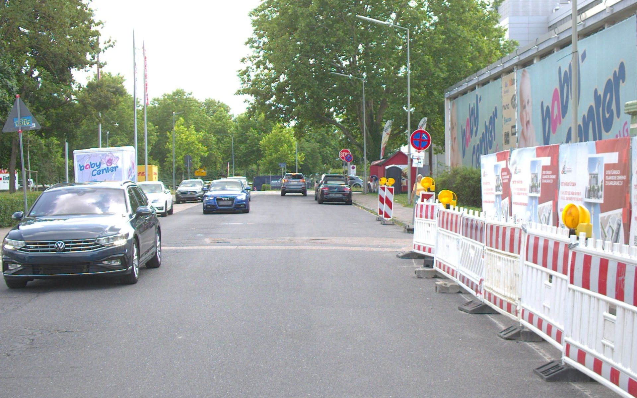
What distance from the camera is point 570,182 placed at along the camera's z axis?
16.8 m

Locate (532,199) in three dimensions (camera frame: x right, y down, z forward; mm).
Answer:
(3700, 77, 19460)

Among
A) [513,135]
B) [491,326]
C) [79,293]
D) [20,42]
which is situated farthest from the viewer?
[20,42]

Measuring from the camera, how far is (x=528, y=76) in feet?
180

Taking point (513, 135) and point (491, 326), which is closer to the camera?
point (491, 326)

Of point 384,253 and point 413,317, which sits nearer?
point 413,317

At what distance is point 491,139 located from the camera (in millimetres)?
64666

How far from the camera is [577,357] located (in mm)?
8649

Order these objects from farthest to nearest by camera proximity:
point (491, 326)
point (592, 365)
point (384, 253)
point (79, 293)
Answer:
point (384, 253) > point (79, 293) > point (491, 326) > point (592, 365)

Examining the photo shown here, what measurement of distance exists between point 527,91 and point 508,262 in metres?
43.9

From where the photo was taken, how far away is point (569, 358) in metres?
10.0

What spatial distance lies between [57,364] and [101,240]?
6418 millimetres

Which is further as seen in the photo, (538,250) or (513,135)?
(513,135)

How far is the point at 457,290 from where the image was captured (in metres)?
15.1

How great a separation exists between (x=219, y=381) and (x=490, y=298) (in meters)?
5.31

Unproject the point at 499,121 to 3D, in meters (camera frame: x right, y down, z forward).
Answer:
(10.09, -4.05, 62.83)

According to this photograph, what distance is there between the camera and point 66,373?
899 cm

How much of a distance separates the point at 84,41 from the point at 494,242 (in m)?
54.2

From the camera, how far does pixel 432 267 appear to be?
1955cm

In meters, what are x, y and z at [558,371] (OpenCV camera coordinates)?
(1.88, 1.37, 8.85)

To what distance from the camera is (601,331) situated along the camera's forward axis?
8.12 metres

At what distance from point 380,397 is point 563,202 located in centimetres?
991

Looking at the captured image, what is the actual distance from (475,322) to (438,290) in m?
3.46
